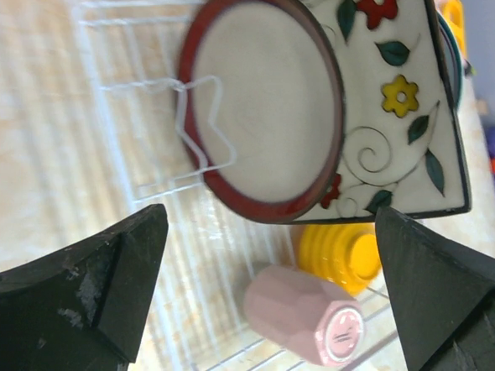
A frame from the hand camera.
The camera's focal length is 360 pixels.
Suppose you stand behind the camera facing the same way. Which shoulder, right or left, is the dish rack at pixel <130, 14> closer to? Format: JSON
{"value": "left"}
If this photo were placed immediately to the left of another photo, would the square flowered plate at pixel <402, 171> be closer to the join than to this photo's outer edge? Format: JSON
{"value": "yes"}
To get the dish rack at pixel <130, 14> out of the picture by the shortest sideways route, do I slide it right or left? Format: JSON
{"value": "left"}
